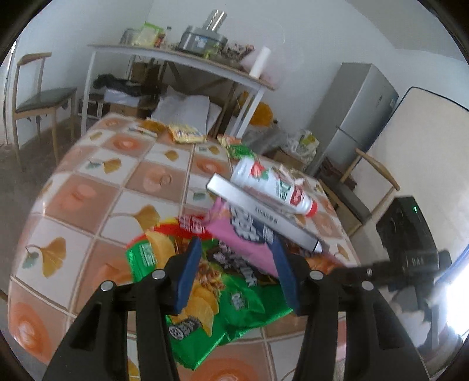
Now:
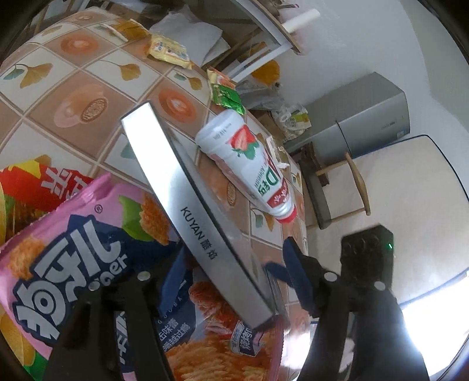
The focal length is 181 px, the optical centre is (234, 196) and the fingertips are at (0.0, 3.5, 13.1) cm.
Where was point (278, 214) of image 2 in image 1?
[303, 210]
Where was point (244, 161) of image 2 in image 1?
[263, 182]
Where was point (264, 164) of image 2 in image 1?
[276, 179]
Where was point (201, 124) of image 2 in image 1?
[230, 173]
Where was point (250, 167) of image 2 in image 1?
[268, 184]
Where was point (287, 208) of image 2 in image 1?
[307, 204]
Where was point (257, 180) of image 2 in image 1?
[277, 191]
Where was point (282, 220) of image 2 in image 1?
[308, 214]
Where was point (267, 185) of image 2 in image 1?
[284, 191]
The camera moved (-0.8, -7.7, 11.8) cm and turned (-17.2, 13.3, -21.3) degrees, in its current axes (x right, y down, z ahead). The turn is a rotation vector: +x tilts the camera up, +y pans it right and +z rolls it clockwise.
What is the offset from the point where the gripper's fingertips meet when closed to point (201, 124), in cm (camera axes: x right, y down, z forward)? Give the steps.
In image 1: (230, 173)
Lens distortion: too large to triangulate
Depth by eye: about 26.3 cm
Right of the camera: about -5.1 cm
Down from the camera: about -11.4 cm
Offset = (right, down, depth) - fingertips = (-5.1, -11.4, 26.3) - (0.0, 3.5, 13.1) = (-5.1, -14.9, 13.2) cm
If I closed now, would that point be between the fingertips? no
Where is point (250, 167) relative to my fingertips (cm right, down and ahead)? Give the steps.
In image 1: (268, 184)
Lens distortion: small
Corrected for the turn = (268, 184) rotated by (17.2, -13.3, 21.3) degrees = (239, 135)
Disparity in y = 135 - 167 = -32 px
Pixels from centre = 135 - 196 = -61 px
Depth = (focal length * move down - pixels from centre * move ahead) / disparity = (181 * (-7.7) - (-61) * 11.8) / (-32) = (-1393.7 - (-719.8)) / (-32) = -673.9 / (-32) = 21.1 cm
Right of the camera: about 1.9 cm
Down from the camera: about -3.5 cm
Offset = (right, down, depth) - fingertips = (1.9, -3.5, 21.1) - (0.0, 3.5, 13.1) = (1.9, -7.0, 8.0) cm
If I closed now, would that point be between the fingertips? no
